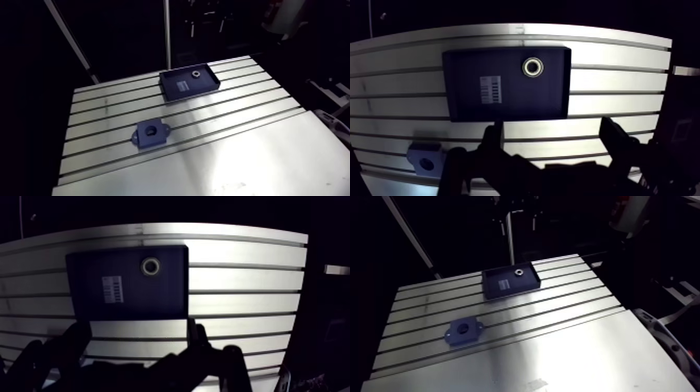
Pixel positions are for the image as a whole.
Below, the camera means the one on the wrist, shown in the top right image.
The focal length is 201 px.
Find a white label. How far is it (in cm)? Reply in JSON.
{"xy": [489, 89], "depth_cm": 35.1}
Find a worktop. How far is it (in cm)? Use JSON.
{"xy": [620, 57], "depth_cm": 34.1}
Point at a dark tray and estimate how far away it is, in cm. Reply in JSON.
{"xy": [505, 107], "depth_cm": 36.3}
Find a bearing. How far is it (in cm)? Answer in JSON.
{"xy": [533, 66], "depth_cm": 33.5}
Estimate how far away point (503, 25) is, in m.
0.32
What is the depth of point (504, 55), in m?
0.33
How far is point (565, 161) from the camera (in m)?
0.42
